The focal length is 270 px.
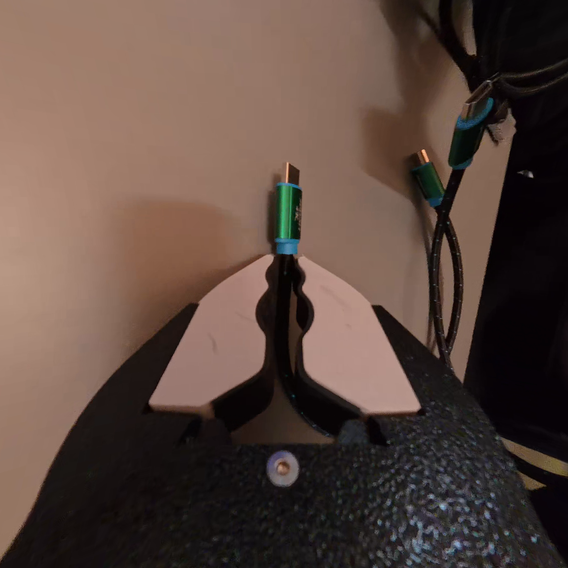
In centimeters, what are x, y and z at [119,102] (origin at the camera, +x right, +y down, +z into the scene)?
(-6.3, -6.9, 10.3)

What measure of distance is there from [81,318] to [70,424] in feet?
0.133

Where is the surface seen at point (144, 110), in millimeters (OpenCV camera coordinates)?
(-56, -70, 108)

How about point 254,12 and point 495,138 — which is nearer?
point 254,12

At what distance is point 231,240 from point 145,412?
8.8 cm

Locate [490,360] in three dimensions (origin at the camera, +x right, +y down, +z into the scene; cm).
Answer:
(26.8, 9.9, 35.1)

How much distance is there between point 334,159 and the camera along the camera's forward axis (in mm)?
165

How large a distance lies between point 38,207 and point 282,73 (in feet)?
0.416

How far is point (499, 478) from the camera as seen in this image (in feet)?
0.169

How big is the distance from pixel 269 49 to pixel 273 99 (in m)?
0.023

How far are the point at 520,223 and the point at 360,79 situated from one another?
30.0 centimetres

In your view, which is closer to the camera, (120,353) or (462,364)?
(120,353)

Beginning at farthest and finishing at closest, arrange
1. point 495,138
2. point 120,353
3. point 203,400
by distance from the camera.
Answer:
point 495,138
point 120,353
point 203,400

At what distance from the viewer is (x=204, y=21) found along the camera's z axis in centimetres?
11.7

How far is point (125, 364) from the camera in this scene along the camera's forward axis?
0.073 meters

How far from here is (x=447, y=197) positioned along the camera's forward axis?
0.606 ft

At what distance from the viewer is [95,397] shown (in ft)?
0.213

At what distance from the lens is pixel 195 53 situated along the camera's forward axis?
116 mm

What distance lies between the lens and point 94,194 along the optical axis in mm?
102

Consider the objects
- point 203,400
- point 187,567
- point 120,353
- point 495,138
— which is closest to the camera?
point 187,567

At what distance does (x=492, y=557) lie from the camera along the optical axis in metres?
0.040
